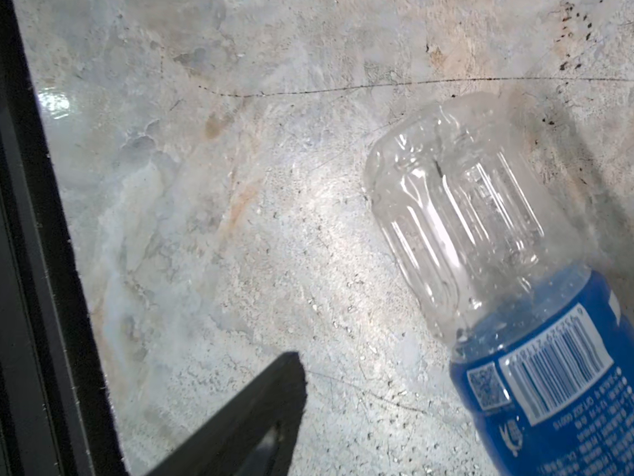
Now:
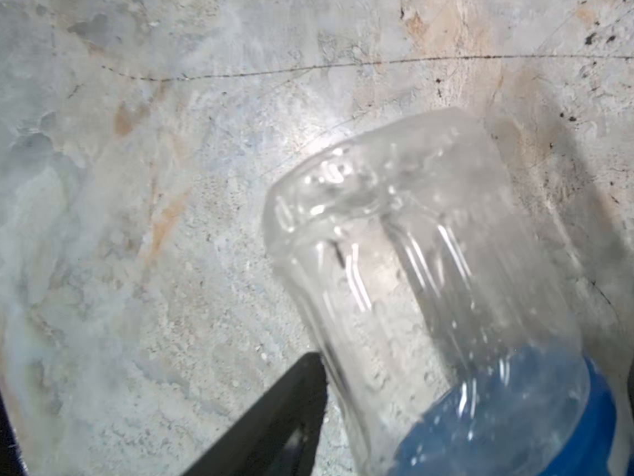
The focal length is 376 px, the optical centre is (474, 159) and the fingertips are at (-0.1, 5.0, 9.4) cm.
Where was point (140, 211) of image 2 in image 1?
[222, 195]
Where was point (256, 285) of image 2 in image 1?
[311, 251]
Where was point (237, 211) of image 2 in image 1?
[298, 194]
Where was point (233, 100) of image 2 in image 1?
[298, 111]
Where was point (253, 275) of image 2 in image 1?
[309, 243]
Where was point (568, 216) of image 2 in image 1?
[549, 194]
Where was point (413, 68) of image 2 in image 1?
[435, 87]
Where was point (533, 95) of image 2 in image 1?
[522, 106]
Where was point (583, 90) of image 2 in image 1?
[559, 102]
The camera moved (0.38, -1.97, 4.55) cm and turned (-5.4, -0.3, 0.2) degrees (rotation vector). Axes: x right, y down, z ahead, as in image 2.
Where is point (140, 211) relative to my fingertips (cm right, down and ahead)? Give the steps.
Same point in image 1: (222, 195)
Lens distortion: small
Corrected for the turn = (222, 195) rotated by (5.4, 0.3, -0.2) degrees = (226, 160)
Parallax in x = 226 - 140 = 86 px
Pixels from centre = 226 - 474 = -248 px
Depth = (focal length * move right - pixels from centre * move ahead) / parallax = (376 * 0.38 - (-248) * 4.55) / 86 = (142.88 - (-1128.4)) / 86 = 1271.28 / 86 = 14.8 cm
Right of the camera: about -13.2 cm
Down from the camera: about 1.9 cm
Offset = (right, down, depth) - fingertips = (-13.2, 1.9, 14.8) - (-0.1, 5.0, 9.4) = (-13.1, -3.1, 5.4) cm
Between the fingers? no
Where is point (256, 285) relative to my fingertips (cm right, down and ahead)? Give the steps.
Same point in image 1: (311, 251)
Lens distortion: small
Corrected for the turn = (311, 251) rotated by (5.4, 0.3, -0.2) degrees = (317, 215)
Parallax in y = 215 - 285 = -70 px
Pixels from centre = 215 - 159 = 56 px
Depth = (focal length * move down - pixels from centre * move ahead) / parallax = (376 * (-1.97) - 56 * 4.55) / (-70) = (-740.72 - 254.8) / (-70) = -995.52 / (-70) = 14.2 cm
Right of the camera: about -8.3 cm
Down from the camera: about 4.5 cm
Offset = (right, down, depth) - fingertips = (-8.3, 4.5, 14.2) - (-0.1, 5.0, 9.4) = (-8.2, -0.5, 4.8) cm
Between the fingers? no
